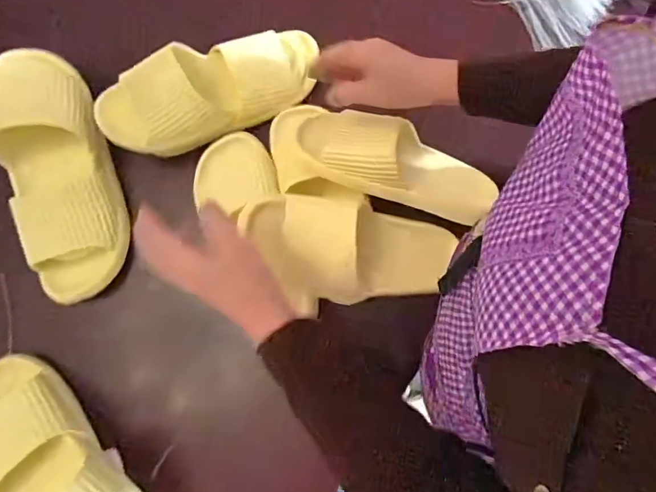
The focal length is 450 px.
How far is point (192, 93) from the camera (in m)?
0.530
